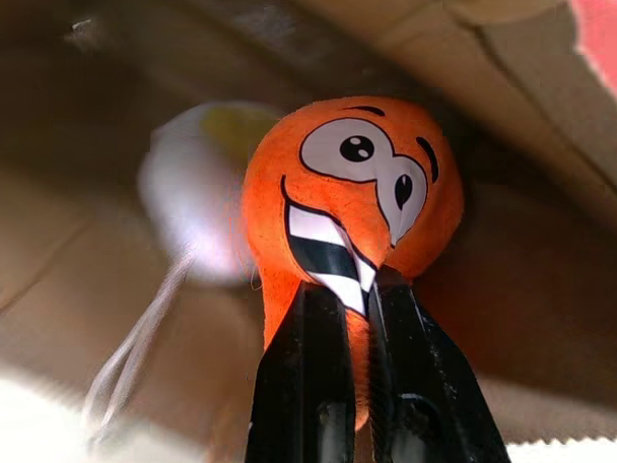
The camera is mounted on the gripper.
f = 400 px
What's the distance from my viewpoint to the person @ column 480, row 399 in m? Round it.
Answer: I can't tell, because I don't see any person.
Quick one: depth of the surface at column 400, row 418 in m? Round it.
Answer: It's about 0.06m away.
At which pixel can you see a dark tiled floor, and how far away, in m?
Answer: This image doesn't seem to have a dark tiled floor in it.
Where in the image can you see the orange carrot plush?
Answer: column 353, row 193
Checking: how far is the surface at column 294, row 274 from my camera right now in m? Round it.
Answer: Roughly 0.08m from the viewpoint.
